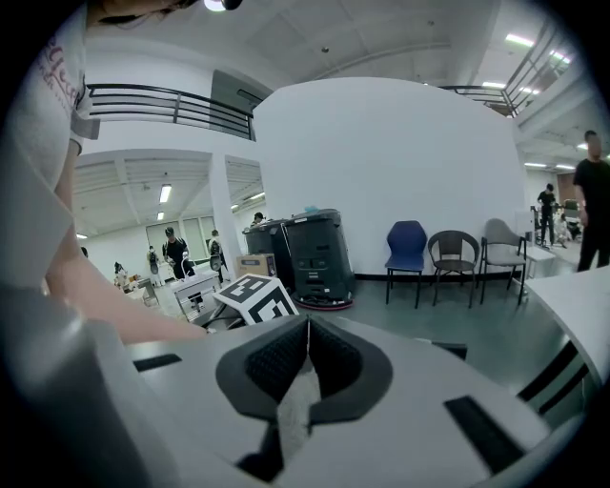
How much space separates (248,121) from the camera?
8.076 feet

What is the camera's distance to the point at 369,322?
1167 mm

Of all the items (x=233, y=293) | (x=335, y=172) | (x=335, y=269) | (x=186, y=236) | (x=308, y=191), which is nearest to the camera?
(x=233, y=293)

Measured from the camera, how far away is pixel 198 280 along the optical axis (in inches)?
68.30

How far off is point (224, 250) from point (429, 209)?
290.9 centimetres

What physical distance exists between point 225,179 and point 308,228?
5.778 ft

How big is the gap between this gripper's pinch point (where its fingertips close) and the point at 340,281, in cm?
140.9

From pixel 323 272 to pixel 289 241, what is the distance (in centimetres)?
50.1

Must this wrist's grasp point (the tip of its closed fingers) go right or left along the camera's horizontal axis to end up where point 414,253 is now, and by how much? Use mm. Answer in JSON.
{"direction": "right", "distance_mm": 1182}

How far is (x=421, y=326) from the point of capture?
93.3 cm

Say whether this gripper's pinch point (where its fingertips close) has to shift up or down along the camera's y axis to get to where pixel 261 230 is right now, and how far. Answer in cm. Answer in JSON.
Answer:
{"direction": "up", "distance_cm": 24.6}

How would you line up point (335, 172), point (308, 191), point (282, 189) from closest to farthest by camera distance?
point (335, 172)
point (308, 191)
point (282, 189)

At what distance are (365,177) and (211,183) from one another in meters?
2.33

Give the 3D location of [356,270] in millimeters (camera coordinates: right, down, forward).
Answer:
(711, 370, 2024)

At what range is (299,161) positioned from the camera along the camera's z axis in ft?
6.90

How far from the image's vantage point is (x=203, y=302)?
2.16m

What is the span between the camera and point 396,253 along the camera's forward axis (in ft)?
5.03

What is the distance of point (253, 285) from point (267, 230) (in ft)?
5.71

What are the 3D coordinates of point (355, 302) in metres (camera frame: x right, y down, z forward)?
(0.528, 0.652, 1.519)

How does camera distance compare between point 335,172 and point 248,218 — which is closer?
point 335,172

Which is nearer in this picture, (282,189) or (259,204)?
(282,189)

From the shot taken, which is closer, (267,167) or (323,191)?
(323,191)

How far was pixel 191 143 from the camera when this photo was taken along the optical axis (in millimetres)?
1541

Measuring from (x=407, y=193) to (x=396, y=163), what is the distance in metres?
0.38

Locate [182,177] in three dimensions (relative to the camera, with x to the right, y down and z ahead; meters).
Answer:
(-2.831, -1.515, 2.451)

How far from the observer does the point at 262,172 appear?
102.15 inches

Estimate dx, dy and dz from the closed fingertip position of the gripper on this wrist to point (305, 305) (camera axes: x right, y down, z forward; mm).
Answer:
(-25, 633, 1449)
